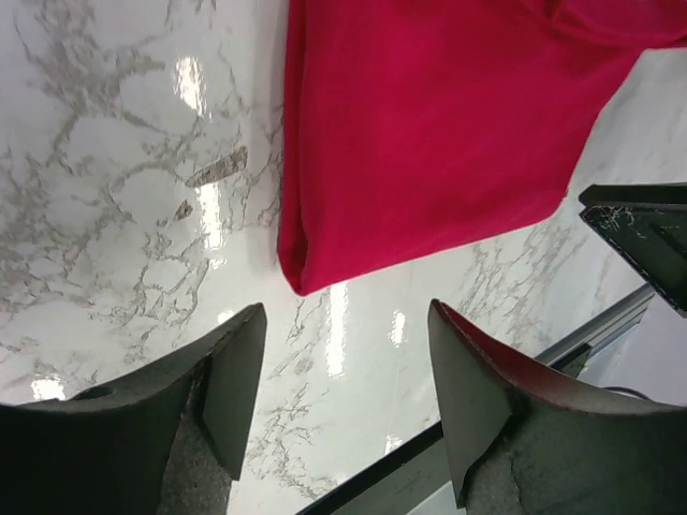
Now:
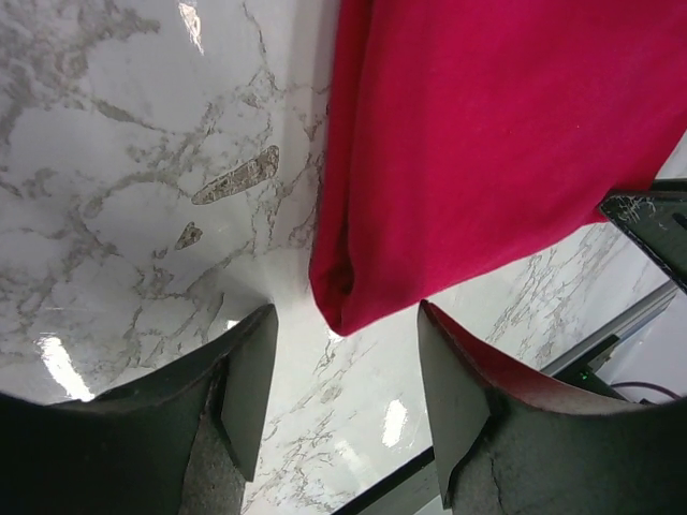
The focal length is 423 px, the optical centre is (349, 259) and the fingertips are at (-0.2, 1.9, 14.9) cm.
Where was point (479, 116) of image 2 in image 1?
[396, 126]
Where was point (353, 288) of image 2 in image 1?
[308, 256]
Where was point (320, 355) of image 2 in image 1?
[290, 326]
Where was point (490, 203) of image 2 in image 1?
[417, 195]
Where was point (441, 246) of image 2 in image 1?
[378, 226]
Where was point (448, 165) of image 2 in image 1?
[375, 163]
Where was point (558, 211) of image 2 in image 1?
[482, 206]
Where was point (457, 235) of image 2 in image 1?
[391, 219]
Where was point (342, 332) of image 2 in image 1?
[303, 294]
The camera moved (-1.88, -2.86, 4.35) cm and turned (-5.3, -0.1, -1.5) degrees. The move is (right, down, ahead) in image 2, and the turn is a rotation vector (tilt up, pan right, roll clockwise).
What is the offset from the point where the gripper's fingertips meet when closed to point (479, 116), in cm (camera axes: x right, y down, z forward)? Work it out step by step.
In image 1: (396, 126)
Lens distortion: small
Without the rotation = (396, 126) rotated by (5.3, 0.1, 1.5) degrees = (402, 83)
Disparity in x = 402 − 479 = -77 px
Pixels from centre = 402 − 349 = 53 px
Depth = (focal length × move right − pixels from centre × move ahead) ÷ disparity = (423 × (-1.88) − 53 × 4.35) ÷ (-77) = (-795.24 − 230.55) ÷ (-77) = -1025.79 ÷ (-77) = 13.3 cm
Right of the camera = (x − centre x) × depth ÷ focal length = (479 − 349) × 13.3 ÷ 423 = 4.1 cm
Down from the camera = (y − centre y) × depth ÷ focal length = (116 − 259) × 13.3 ÷ 423 = -4.5 cm
From the fingertips = (right, down, depth) − fingertips = (4.1, -4.5, 13.3) − (-0.2, 1.9, 14.9) = (4.3, -6.4, -1.6) cm
Would closing now pinch that exact spot? no
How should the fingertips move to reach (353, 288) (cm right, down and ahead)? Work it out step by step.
In image 1: (308, 256)
Lens distortion: small
Without the rotation = (308, 256) rotated by (5.3, 0.1, 1.5) degrees = (309, 216)
Disparity in y = 216 − 288 = -72 px
Pixels from centre = 216 − 259 = -43 px
Depth = (focal length × move down − pixels from centre × move ahead) ÷ disparity = (423 × (-2.86) − (-43) × 4.35) ÷ (-72) = (-1209.78 − (-187.05)) ÷ (-72) = -1022.73 ÷ (-72) = 14.2 cm
Right of the camera = (x − centre x) × depth ÷ focal length = (353 − 349) × 14.2 ÷ 423 = 0.1 cm
Down from the camera = (y − centre y) × depth ÷ focal length = (288 − 259) × 14.2 ÷ 423 = 1.0 cm
From the fingertips = (right, down, depth) − fingertips = (0.1, 1.0, 14.2) − (-0.2, 1.9, 14.9) = (0.3, -0.9, -0.7) cm
Would closing now pinch that exact spot? maybe
